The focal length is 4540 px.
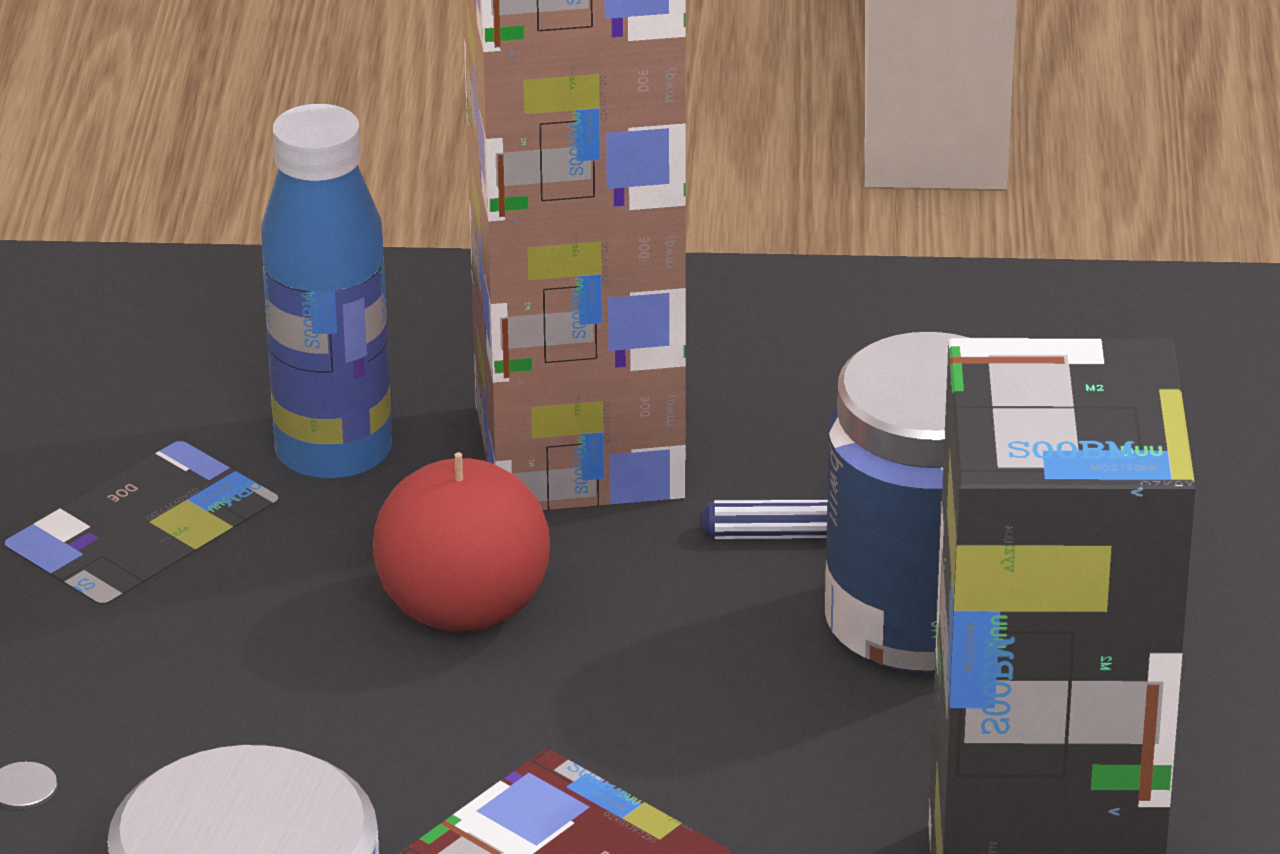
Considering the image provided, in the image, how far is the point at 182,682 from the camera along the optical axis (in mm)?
1548

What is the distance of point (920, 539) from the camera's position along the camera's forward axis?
4.954 feet

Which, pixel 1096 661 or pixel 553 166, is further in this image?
pixel 553 166

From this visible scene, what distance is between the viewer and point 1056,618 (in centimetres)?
133.8

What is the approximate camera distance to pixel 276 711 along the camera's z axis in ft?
5.036

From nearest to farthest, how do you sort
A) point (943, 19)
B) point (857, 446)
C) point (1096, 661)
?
point (1096, 661) < point (857, 446) < point (943, 19)

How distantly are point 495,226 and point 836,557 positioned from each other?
163 mm

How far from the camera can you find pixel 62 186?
3.429 m

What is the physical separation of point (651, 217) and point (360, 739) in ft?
0.675

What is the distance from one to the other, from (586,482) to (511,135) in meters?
0.149

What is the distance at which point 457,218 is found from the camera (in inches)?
133.43

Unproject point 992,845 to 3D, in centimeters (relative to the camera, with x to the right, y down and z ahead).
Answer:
(10.8, 12.8, 138.8)

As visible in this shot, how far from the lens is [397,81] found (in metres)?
3.552

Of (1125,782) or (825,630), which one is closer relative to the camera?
(1125,782)

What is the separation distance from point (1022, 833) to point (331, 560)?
1.062ft

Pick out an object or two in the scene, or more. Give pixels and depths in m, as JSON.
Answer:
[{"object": "box", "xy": [1060, 597], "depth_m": 1.333}, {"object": "bottle", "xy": [325, 299], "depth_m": 1.600}]

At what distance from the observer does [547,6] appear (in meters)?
1.508

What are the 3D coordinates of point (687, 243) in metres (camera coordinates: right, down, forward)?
(0.035, -0.136, 3.359)
